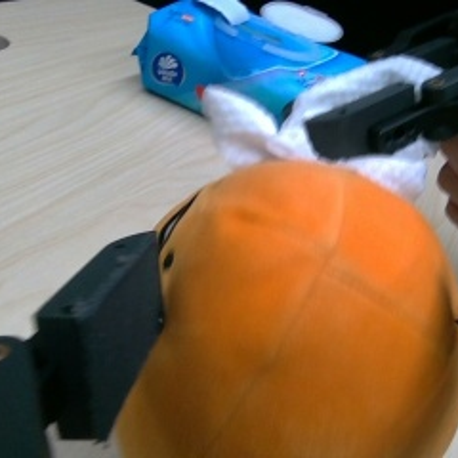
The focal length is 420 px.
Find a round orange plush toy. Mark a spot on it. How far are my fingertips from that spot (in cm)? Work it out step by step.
Where the fingertips would meet: at (311, 256), depth ≈ 11.4 cm
Round orange plush toy: at (308, 363), depth ≈ 8.1 cm
Forward = object depth - fingertip depth = 8.1 - 11.4 = -3.3 cm
Right of the fingertips ≈ -0.3 cm
Down from the fingertips ≈ 1.9 cm
Distance = √(forward² + right² + down²) = √((-3.3)² + (-0.3)² + 1.9²) = 3.8 cm
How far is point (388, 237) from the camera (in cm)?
9.2
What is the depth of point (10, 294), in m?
0.207
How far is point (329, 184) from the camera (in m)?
0.094
